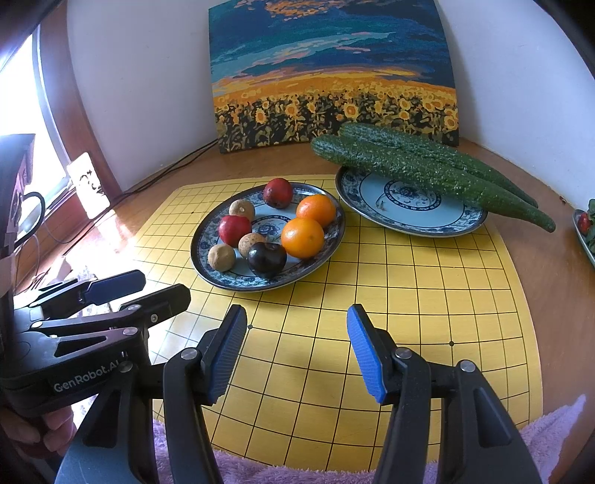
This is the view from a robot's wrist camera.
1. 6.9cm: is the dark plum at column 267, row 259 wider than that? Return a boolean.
false
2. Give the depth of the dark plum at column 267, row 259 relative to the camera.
The estimated depth of the dark plum at column 267, row 259 from the camera is 16.0cm.
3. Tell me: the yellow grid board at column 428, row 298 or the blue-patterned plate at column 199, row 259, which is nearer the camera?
Between the yellow grid board at column 428, row 298 and the blue-patterned plate at column 199, row 259, the one more in the foreground is the yellow grid board.
